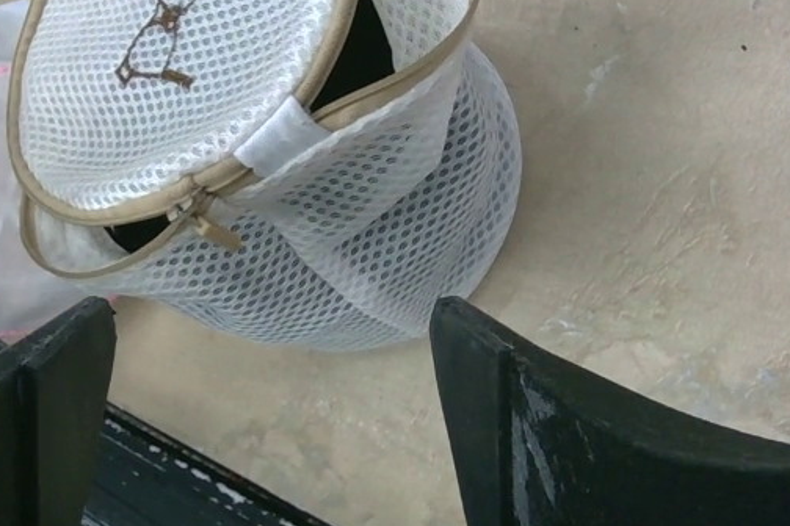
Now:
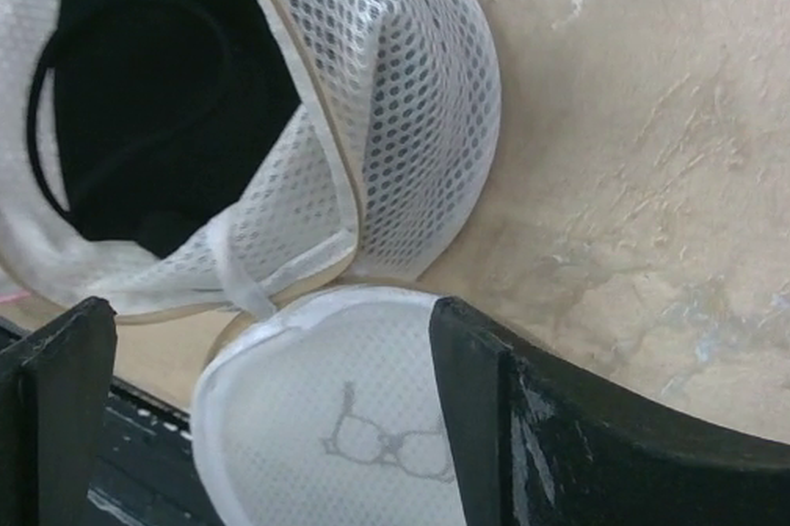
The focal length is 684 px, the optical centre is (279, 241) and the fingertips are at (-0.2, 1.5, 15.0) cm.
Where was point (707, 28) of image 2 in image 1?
[704, 126]
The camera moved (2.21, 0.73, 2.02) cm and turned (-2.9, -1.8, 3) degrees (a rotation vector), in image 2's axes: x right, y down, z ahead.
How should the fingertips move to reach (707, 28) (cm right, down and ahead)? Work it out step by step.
Match in image 1: (704, 126)
Lens distortion: small
Corrected for the turn = (704, 126) rotated by (2.9, 1.8, -3) degrees = (731, 64)
Shift in y = 64 - 28 = 36 px
Pixels from centre = 64 - 241 = -177 px
Depth = (focal length × move down - pixels from centre × move ahead) / shift = (684 × 0.73 - (-177) × 2.02) / 36 = (499.32 - (-357.54)) / 36 = 856.86 / 36 = 23.8 cm
Right of the camera ≈ 15.1 cm
Down from the camera ≈ -7.5 cm
From the fingertips = (right, down, depth) - fingertips = (15.1, -7.5, 23.8) - (-0.2, 1.5, 15.0) = (15.3, -9.0, 8.8) cm
Between the fingers? no
